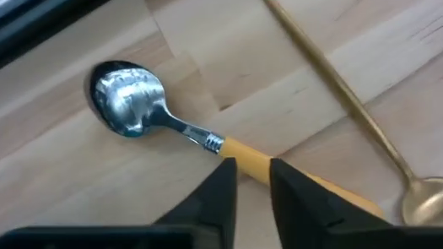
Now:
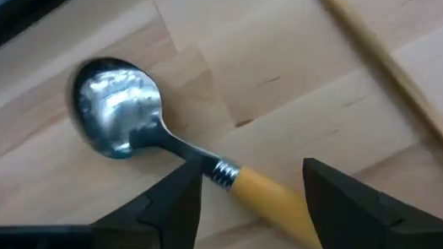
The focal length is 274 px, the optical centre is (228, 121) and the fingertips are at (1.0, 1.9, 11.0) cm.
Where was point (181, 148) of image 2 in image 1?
[182, 126]
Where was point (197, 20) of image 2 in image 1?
[188, 33]
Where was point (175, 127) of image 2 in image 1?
[176, 112]
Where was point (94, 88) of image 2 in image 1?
[105, 84]
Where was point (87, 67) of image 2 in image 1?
[100, 68]
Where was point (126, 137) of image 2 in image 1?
[139, 120]
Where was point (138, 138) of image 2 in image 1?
[148, 120]
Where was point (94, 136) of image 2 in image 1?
[111, 120]
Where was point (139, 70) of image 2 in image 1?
[144, 69]
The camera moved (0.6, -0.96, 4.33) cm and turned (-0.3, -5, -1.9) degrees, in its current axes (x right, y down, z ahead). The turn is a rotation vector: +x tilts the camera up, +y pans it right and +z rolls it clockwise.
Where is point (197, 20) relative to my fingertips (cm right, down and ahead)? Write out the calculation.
Same point in image 1: (188, 33)
Lens distortion: small
Corrected for the turn = (188, 33) rotated by (0.3, 5, 1.9) degrees = (215, 31)
Shift in x = 215 - 197 = 18 px
Pixels from centre = 215 - 228 = -13 px
Depth = (focal length * move right - pixels from centre * move ahead) / shift = (274 * 0.6 - (-13) * 4.33) / 18 = (164.4 - (-56.29)) / 18 = 220.69 / 18 = 12.3 cm
Right of the camera = (x - centre x) * depth / focal length = (197 - 228) * 12.3 / 274 = -1.4 cm
Down from the camera = (y - centre y) * depth / focal length = (20 - 121) * 12.3 / 274 = -4.5 cm
Offset = (right, down, depth) - fingertips = (-1.4, -4.5, 12.3) - (1.0, 1.9, 11.0) = (-2.4, -6.4, 1.3) cm
Between the fingers? no
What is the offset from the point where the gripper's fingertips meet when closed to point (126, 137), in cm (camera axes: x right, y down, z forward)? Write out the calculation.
Same point in image 1: (139, 120)
Lens distortion: small
Corrected for the turn = (139, 120) rotated by (0.3, 5, 1.9) degrees = (165, 116)
Shift in x = 165 - 126 = 39 px
Pixels from centre = 165 - 228 = -63 px
Depth = (focal length * move right - pixels from centre * move ahead) / shift = (274 * 0.6 - (-63) * 4.33) / 39 = (164.4 - (-272.79)) / 39 = 437.19 / 39 = 11.2 cm
Right of the camera = (x - centre x) * depth / focal length = (126 - 228) * 11.2 / 274 = -4.2 cm
Down from the camera = (y - centre y) * depth / focal length = (137 - 121) * 11.2 / 274 = 0.7 cm
Offset = (right, down, depth) - fingertips = (-4.2, 0.7, 11.2) - (1.0, 1.9, 11.0) = (-5.2, -1.2, 0.2) cm
Between the fingers? no
